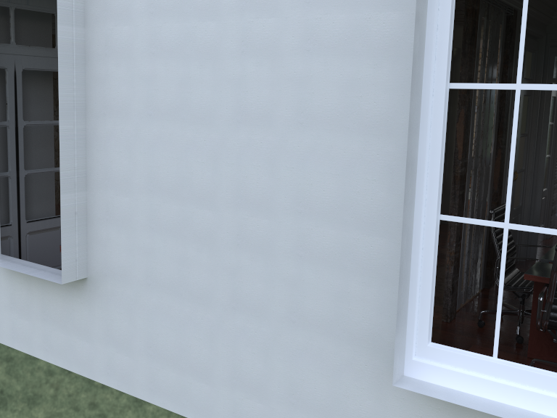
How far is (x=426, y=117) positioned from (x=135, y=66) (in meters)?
1.84

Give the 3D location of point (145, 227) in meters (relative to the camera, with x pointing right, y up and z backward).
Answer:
(-0.80, -0.11, -3.83)

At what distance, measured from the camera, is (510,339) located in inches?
209

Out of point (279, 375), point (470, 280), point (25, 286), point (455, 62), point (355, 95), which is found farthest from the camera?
point (455, 62)

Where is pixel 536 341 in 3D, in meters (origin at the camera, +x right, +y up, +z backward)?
(1.91, -0.98, -4.88)

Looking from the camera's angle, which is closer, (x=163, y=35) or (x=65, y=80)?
(x=163, y=35)

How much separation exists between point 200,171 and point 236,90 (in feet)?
1.67

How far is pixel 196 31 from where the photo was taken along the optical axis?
343cm

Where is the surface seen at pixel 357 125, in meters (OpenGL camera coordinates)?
(0.37, 0.39, -3.00)

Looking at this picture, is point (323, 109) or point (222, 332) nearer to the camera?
point (323, 109)

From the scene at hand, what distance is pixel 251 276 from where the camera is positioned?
3447 mm

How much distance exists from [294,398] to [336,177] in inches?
47.0

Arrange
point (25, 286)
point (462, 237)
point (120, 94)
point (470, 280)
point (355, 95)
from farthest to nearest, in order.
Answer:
point (470, 280) > point (462, 237) > point (25, 286) > point (120, 94) > point (355, 95)

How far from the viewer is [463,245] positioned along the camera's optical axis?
5.86m

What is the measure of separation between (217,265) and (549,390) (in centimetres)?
176

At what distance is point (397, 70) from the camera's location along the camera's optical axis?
113 inches

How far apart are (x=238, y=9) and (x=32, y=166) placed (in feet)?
11.6

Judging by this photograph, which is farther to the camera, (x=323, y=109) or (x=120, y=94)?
(x=120, y=94)

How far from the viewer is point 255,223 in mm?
3388

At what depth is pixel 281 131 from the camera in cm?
323

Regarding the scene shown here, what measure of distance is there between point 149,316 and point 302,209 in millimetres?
1309

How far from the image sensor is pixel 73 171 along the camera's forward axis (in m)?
3.97

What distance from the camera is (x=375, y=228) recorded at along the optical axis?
3020 millimetres
